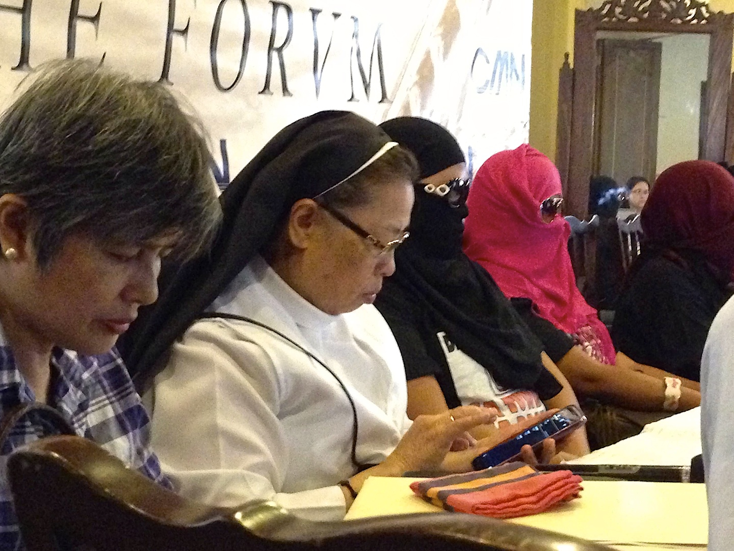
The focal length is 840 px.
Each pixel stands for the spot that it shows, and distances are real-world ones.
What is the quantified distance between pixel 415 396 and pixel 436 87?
3.68 feet

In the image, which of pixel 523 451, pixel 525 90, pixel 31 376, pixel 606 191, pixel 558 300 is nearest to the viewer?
pixel 31 376

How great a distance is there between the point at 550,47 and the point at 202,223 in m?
3.74

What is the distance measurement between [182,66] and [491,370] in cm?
95

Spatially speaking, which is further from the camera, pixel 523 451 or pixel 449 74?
pixel 449 74

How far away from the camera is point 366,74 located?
2.17 m

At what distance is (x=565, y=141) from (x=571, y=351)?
6.42ft

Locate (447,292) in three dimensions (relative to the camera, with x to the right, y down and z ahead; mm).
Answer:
(193, 41, 2025)

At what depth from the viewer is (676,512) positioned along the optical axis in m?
1.06

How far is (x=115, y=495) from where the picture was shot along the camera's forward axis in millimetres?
385

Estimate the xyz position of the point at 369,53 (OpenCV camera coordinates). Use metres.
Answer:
(0.01, -0.57, 2.17)

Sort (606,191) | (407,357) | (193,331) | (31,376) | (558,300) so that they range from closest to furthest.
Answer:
(31,376) → (193,331) → (407,357) → (558,300) → (606,191)

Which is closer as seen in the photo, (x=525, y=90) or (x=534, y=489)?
(x=534, y=489)

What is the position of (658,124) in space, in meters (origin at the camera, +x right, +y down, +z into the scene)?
(1.44, -0.74, 4.14)

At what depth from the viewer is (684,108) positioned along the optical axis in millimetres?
4129

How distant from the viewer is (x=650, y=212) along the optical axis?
291cm

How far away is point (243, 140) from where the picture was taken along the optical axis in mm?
1789

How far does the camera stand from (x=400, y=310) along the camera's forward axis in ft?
6.33

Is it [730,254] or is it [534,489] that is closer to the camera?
[534,489]

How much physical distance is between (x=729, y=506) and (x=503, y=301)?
1.52m

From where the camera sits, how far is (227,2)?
5.61 ft

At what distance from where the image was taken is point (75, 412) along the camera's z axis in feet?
3.23

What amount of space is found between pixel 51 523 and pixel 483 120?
8.89 feet
